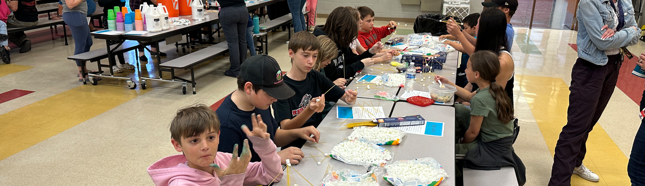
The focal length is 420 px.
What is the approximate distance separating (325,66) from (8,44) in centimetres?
689

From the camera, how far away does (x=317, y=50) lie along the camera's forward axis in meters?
2.60

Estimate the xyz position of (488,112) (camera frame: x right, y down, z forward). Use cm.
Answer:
(95, 11, 240)

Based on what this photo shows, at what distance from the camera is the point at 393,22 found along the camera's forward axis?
195 inches

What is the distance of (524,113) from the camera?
4.41m

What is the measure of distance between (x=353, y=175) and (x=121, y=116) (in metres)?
3.25

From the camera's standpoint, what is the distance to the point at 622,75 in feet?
19.0

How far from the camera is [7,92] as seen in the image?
16.0 ft

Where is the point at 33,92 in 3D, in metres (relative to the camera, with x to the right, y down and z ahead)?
(-3.38, -0.01, 4.87)

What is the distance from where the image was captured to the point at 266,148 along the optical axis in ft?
5.52

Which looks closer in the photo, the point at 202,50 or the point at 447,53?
the point at 447,53

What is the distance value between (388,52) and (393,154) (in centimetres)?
206

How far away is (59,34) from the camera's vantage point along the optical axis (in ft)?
27.5

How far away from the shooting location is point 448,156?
2016mm

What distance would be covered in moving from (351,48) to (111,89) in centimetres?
302

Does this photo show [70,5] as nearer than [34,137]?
No

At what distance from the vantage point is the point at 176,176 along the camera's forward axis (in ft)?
4.87

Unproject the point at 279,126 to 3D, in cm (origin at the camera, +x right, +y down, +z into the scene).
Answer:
(-29, 22, 276)

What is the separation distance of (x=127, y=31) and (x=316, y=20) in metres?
6.46

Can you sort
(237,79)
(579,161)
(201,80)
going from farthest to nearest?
(201,80), (579,161), (237,79)

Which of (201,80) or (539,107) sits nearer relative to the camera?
(539,107)

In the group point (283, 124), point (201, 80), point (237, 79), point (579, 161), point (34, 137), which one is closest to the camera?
point (237, 79)

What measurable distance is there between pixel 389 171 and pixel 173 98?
3.59m
